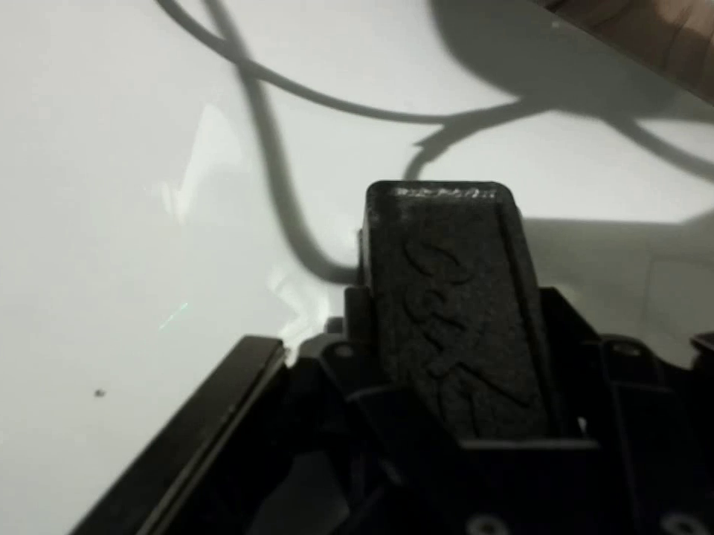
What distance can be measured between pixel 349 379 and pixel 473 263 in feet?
0.200

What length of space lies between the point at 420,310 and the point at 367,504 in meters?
0.067

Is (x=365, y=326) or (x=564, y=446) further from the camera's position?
(x=365, y=326)

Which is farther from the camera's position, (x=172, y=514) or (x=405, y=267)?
(x=405, y=267)

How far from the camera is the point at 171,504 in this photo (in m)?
0.080

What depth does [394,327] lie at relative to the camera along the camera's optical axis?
0.141 metres

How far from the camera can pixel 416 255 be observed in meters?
0.155

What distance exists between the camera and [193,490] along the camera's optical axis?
8.3 cm

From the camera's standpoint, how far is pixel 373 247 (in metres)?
0.157

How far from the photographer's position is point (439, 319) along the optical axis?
0.467ft

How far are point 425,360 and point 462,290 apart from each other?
24 millimetres

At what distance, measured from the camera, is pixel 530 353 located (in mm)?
138

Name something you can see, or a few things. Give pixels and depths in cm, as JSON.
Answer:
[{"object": "dark block", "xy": [446, 253], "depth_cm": 15.6}]

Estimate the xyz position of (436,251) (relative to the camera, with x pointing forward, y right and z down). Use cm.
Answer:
(15.6, 2.3, -0.5)

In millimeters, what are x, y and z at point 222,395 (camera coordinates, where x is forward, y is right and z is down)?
(105, -26, 25)

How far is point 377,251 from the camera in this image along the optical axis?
15.5 cm

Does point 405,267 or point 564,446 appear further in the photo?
point 405,267

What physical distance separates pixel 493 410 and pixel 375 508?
5.4 cm
